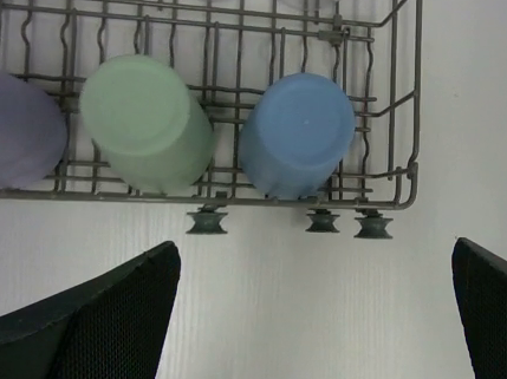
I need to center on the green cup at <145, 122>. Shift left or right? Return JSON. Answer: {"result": "left"}
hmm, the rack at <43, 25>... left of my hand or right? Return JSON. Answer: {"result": "left"}
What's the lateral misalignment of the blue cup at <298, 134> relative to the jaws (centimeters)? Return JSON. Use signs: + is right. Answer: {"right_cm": -0.9}
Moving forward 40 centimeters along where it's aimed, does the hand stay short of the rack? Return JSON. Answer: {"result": false}
